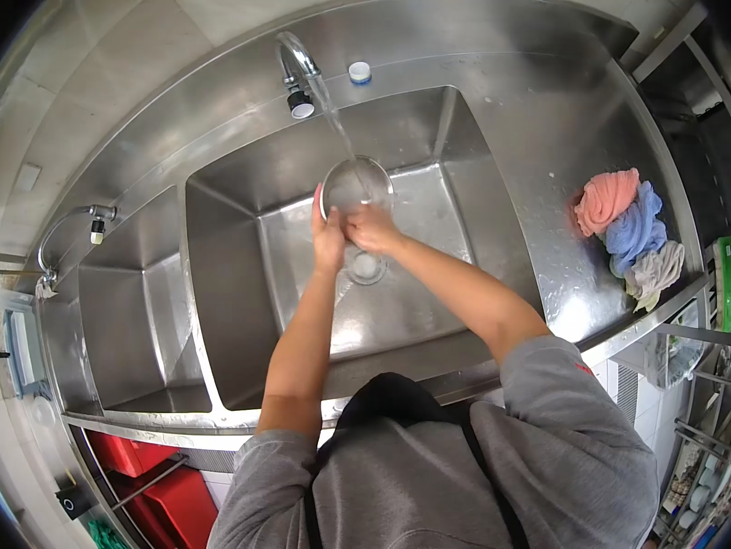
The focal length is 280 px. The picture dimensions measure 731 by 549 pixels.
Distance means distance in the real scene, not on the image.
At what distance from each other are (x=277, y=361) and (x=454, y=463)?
0.25m

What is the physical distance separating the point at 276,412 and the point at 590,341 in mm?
515

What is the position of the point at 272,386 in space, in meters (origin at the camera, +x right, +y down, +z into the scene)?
(-0.118, 0.139, 0.318)

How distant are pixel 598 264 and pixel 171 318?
1.29 meters

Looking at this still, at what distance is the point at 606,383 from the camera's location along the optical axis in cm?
114.9

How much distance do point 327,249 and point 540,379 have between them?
335 millimetres

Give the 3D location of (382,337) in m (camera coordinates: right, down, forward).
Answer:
(0.048, 0.183, 0.799)

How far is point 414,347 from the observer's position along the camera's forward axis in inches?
31.60

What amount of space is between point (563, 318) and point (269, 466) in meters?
0.47

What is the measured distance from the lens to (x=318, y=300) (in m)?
0.39

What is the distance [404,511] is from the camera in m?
0.14

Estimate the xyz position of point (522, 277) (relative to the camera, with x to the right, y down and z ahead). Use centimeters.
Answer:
(28.7, 0.4, 45.8)

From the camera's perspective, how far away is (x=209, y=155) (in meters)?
0.50

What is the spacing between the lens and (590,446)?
114 mm

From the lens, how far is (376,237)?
0.43 m

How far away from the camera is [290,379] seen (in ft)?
1.05

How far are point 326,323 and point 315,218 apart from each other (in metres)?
0.17

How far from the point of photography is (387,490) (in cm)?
16.4
